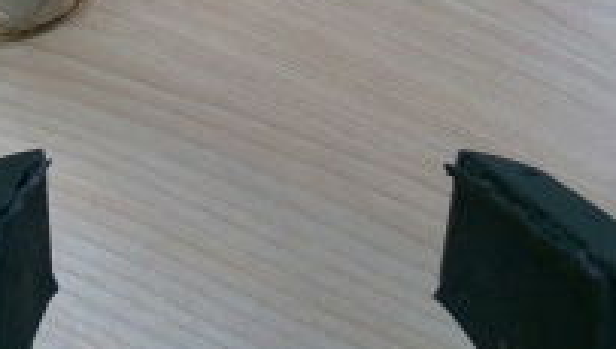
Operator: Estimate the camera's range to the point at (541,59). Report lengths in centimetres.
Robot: 23.5 cm
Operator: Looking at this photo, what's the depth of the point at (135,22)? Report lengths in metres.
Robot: 0.211 m
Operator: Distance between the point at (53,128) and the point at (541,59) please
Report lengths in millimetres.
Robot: 161 mm
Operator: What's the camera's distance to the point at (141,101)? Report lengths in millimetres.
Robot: 193 mm
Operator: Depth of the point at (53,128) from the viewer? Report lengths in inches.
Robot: 7.2 in
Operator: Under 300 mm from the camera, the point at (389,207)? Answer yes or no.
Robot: yes
